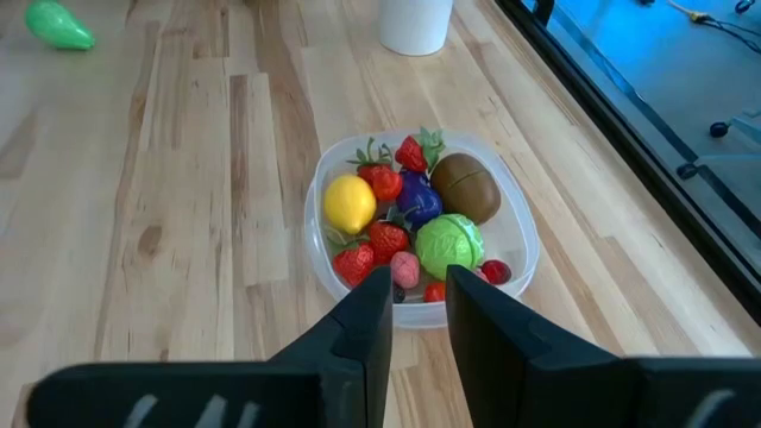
Scanning the image left to right, which of the yellow lemon or the tupperware would the arm reach last?
a. the tupperware
b. the yellow lemon
-> a.
If a laser pointer held at the tupperware put its dot on the yellow lemon, in which direction across the image was it shining, left or right?
a. right
b. left
-> b.
